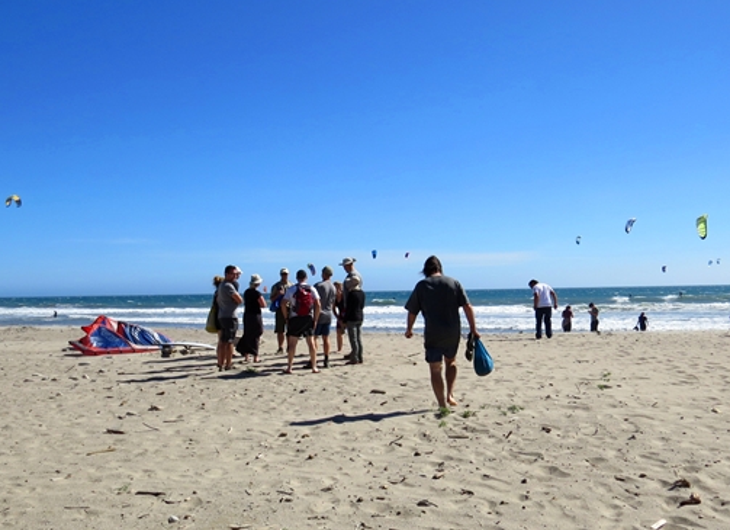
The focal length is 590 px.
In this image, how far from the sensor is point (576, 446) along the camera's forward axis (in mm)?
4956

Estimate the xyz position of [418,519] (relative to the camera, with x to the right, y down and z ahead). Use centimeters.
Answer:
(33, 157, 362)

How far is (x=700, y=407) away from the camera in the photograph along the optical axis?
6.41 metres

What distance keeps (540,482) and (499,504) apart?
1.72 ft

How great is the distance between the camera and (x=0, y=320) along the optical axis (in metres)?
36.8

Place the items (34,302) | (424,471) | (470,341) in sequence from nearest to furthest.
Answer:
(424,471), (470,341), (34,302)

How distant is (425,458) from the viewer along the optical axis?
4729 mm

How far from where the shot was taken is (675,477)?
14.0 feet

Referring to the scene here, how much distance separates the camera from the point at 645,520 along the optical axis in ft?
11.8

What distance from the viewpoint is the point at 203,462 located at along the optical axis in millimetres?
4752

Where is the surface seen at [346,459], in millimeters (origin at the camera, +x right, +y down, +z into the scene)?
(-154, 1585, 4759)

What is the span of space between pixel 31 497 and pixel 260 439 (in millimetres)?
1945

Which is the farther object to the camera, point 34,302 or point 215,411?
point 34,302

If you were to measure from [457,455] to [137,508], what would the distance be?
2449 millimetres

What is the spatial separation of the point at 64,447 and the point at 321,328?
4.92 m

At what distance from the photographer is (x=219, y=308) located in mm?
8973

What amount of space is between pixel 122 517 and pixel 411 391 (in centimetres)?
434

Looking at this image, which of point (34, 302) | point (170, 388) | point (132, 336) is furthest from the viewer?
point (34, 302)

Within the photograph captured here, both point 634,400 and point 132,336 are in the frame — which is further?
point 132,336

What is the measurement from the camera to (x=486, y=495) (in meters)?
3.97

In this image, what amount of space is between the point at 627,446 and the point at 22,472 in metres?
4.90

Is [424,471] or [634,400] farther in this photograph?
[634,400]

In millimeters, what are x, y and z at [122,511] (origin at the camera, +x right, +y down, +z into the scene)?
(-1566, 1597, 3750)
